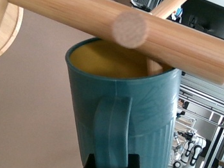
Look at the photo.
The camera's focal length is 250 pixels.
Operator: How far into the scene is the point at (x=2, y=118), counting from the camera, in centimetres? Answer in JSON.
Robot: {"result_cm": 45.2}
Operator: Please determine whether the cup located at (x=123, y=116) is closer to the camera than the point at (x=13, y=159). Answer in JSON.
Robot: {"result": true}
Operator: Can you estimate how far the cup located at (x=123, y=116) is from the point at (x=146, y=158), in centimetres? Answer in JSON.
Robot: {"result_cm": 5.0}
